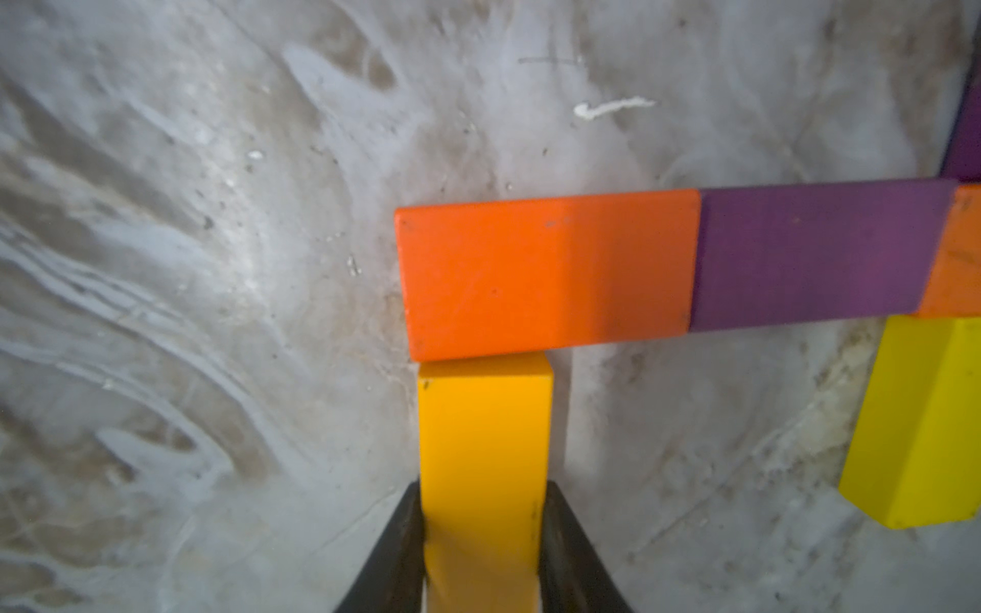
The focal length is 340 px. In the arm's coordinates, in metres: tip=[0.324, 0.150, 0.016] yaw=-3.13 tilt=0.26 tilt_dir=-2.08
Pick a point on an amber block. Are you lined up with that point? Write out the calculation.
Amber block: at (484, 425)
Spot straight below the gripper: (485, 500)
Gap right in the picture ≈ -0.003 m
Gap up in the picture ≈ 0.030 m
Picture right, in the arm's axes = (cos(yaw), sin(yaw)) = (cos(-3.13), sin(-3.13)) = (-1.000, -0.012)
Picture up, in the arm's axes = (-sin(yaw), cos(yaw)) = (0.012, -1.000)
Move = gap right × picture right + gap up × picture up = -0.003 × (-1.000, -0.012) + 0.030 × (0.012, -1.000) = (0.003, -0.030) m
Target = tip + move = (0.324, 0.150) + (0.003, -0.030) = (0.327, 0.120) m
Distance to move = √(0.003² + (-0.030)²) = 0.030 m
Lined up (within 0.02 m)? 0.030 ≥ 0.02, so no
